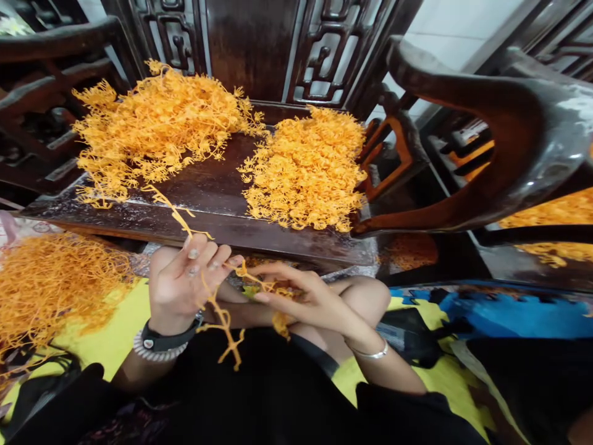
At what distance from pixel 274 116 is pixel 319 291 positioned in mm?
571

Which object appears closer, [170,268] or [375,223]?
[170,268]

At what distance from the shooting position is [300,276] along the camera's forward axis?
222mm

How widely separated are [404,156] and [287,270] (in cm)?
24.5

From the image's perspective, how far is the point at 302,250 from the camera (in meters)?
0.335

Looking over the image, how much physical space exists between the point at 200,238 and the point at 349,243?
262 mm

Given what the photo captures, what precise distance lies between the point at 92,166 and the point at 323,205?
1.401ft

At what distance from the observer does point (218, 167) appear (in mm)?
416

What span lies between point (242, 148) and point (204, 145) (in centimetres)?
11.8

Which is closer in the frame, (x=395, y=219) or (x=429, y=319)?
(x=395, y=219)

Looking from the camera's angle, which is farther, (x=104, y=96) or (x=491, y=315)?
(x=491, y=315)

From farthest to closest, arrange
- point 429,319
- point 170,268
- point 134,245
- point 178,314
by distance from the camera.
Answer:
point 429,319, point 134,245, point 178,314, point 170,268

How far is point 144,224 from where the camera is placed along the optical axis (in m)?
0.294

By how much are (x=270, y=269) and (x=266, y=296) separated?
3.7 cm

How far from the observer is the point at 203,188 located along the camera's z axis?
0.372 metres

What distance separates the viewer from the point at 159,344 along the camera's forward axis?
0.195 metres

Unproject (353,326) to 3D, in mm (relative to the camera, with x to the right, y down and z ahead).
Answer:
(57, 146, 226)

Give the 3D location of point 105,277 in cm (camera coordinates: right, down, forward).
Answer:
(-50.4, 19.5, 42.8)

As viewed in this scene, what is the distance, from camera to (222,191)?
379 mm

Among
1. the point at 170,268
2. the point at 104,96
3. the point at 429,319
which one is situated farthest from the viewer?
the point at 429,319

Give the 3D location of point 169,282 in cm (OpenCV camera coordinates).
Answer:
(-12.5, 7.9, 17.2)

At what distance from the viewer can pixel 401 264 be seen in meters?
0.773

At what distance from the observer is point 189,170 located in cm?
39.6
